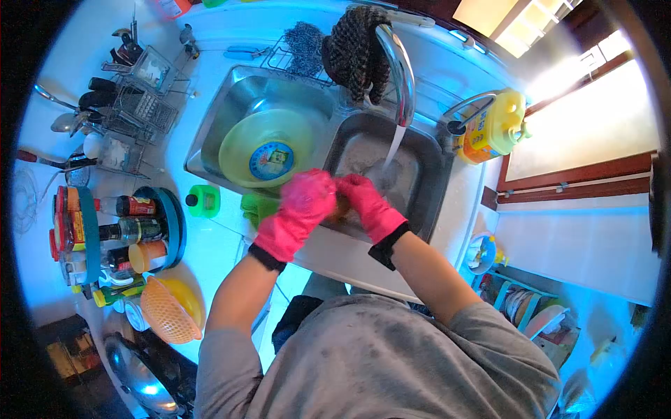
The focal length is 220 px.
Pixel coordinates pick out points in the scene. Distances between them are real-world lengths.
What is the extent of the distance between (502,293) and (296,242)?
50.90 inches

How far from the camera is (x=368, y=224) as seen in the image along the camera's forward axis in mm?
395

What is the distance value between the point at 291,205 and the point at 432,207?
1.253 feet

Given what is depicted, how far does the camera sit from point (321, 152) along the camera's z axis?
1.838 feet

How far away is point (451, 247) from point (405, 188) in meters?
0.266

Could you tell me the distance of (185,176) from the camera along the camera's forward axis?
0.501 m

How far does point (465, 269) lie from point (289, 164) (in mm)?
1082

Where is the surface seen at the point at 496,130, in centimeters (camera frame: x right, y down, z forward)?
(30.9, -14.6, 32.6)

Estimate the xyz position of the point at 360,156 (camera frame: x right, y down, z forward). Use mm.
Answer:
(65, -154, 681)

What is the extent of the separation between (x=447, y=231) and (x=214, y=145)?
0.723 meters

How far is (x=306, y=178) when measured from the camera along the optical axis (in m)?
0.352

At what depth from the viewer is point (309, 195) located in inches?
13.74

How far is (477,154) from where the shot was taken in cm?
41.7

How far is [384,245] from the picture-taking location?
0.391 m

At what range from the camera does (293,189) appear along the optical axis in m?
0.353

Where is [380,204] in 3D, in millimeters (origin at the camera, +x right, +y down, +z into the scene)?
(75, 0, 398)

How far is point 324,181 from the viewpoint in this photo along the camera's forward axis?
36.0cm

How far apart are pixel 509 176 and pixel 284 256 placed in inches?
64.90
